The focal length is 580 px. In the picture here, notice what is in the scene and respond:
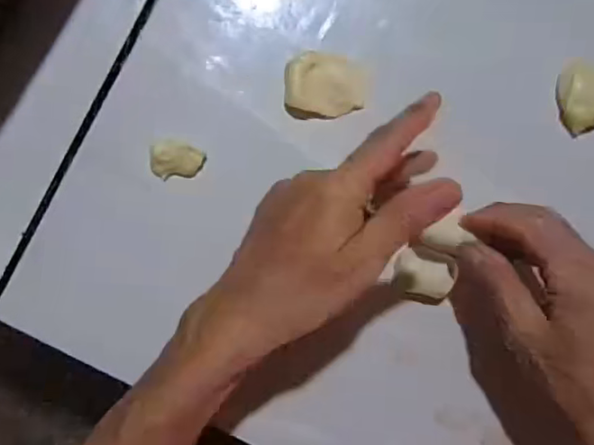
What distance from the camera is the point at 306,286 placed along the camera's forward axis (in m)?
0.280

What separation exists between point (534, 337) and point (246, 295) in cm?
16.4

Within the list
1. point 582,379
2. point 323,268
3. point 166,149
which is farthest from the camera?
point 166,149

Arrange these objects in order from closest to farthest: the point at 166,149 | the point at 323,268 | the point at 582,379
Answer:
the point at 323,268
the point at 582,379
the point at 166,149

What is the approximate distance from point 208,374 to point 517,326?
17.6 cm

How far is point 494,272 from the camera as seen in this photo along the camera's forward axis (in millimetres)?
340

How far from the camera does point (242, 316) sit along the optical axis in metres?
0.284

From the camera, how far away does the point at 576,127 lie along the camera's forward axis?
0.400 metres

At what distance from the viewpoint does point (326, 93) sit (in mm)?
390

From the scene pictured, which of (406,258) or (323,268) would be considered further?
(406,258)

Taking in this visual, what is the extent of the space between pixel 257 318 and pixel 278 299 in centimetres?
1.4

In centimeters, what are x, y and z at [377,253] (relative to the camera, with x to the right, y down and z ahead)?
(3.9, 1.5, 28.2)

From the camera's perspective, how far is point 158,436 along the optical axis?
0.282 meters

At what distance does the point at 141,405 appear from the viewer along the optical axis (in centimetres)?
29.1

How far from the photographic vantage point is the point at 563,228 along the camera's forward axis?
0.326 meters

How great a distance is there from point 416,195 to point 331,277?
58 mm

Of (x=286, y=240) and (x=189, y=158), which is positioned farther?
(x=189, y=158)

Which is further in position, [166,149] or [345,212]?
[166,149]

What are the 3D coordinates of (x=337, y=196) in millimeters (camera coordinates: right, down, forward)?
(20, -13, 285)

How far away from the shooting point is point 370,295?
42.9cm

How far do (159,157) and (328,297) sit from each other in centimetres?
16.7

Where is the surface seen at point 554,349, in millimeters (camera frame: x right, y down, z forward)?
(141, 69, 316)
